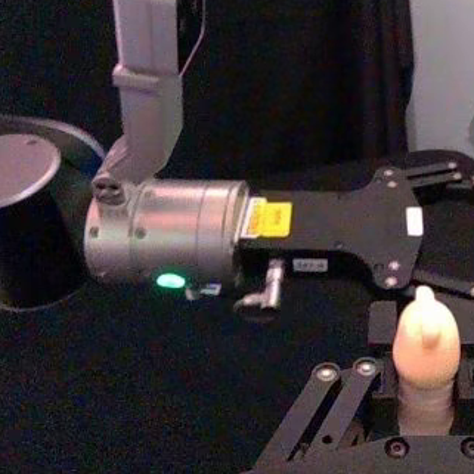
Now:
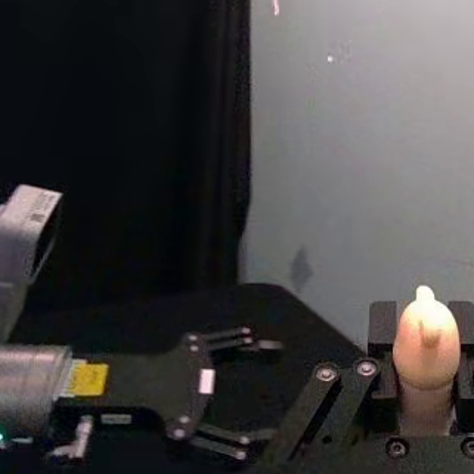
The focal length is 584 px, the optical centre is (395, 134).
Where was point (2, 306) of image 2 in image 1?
[153, 112]
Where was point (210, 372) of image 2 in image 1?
[417, 212]
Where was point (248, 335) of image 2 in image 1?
[456, 171]
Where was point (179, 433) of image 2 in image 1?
[391, 281]
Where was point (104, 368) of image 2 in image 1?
[287, 207]
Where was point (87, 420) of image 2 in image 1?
[277, 264]
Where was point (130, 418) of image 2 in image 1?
[327, 264]
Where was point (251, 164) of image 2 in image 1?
[412, 22]
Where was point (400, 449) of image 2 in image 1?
on the gripper
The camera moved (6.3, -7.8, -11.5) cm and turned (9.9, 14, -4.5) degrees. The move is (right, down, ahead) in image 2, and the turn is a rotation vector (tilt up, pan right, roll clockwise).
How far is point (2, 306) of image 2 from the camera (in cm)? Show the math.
Same point in image 1: (153, 112)
Lens distortion: too large to triangulate
Estimated depth ≈ 33.1 cm
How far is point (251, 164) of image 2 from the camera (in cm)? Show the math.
Same point in image 1: (412, 22)
Lens distortion: small
With the camera's turn undone = (412, 22) rotated by (-9.9, -14, 4.5) degrees = (273, 119)
Shift in y = 119 − 164 = -45 px
Pixels from centre = 119 − 134 = -15 px
Depth = (focal length × move down − pixels from centre × move ahead) / shift = (584 × (-7.8) − (-15) × (-11.5)) / (-45) = (-4555.2 − 172.5) / (-45) = -4727.7 / (-45) = 105.1 cm
